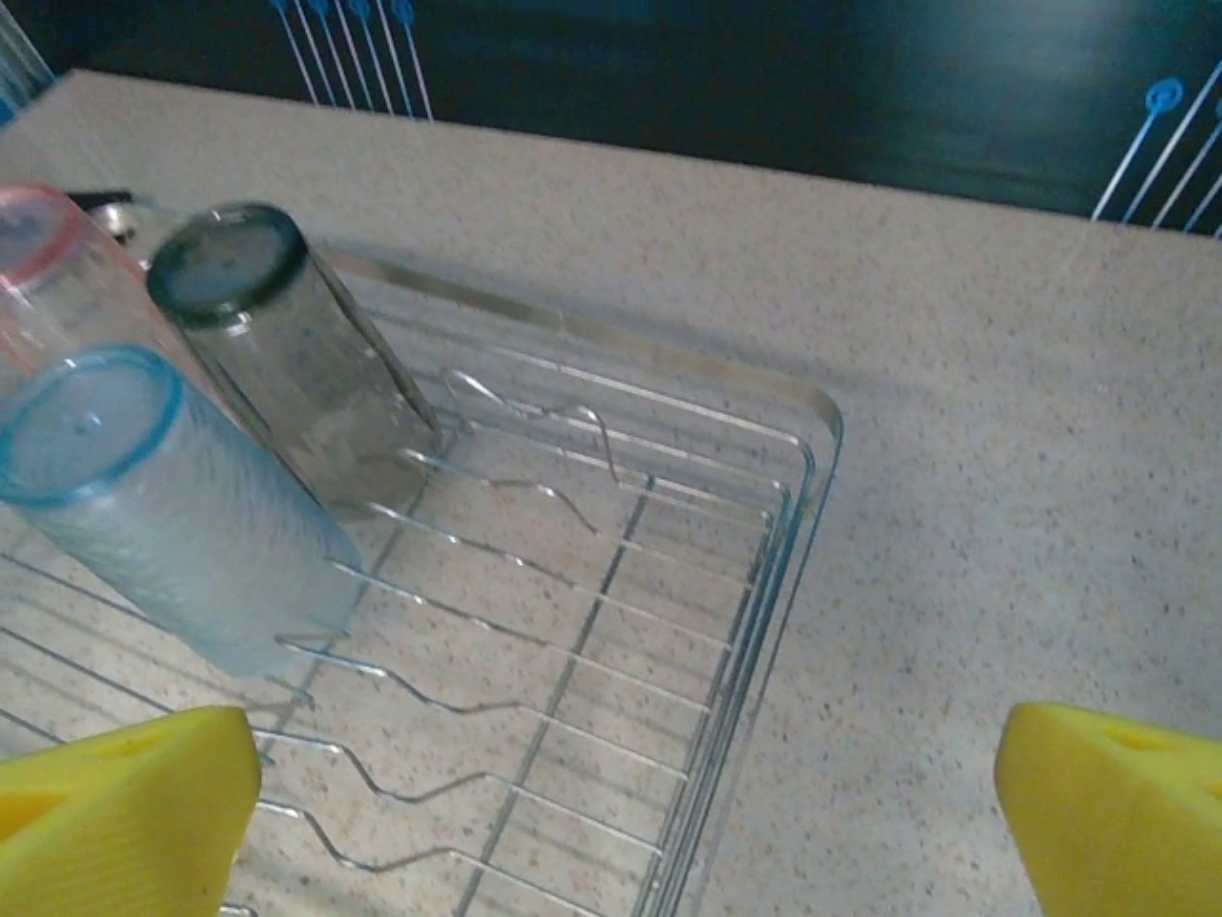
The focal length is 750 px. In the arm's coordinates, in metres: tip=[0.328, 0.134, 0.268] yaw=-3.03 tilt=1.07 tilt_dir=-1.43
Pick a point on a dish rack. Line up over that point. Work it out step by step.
Dish rack: pixel (520, 734)
Going straight down, the gripper lands at: (655, 908)
Error right in the picture ≈ -0.061 m
Error up in the picture ≈ 0.070 m
Picture right, in the arm's axes = (cos(yaw), sin(yaw)) = (cos(-3.03), sin(-3.03)) = (-0.994, -0.111)
Picture up, in the arm's axes = (-sin(yaw), cos(yaw)) = (0.111, -0.994)
Move = error right * picture right + error up * picture up = -0.061 * (-0.994, -0.111) + 0.070 * (0.111, -0.994) = (0.068, -0.063) m
Goal = tip + move = (0.328, 0.134) + (0.068, -0.063) = (0.396, 0.071) m
Length of the move = sqrt(0.068^2 + (-0.063)^2) = 0.093 m
Lined up already (within 0.02 m)? 0.093 >= 0.02, so no
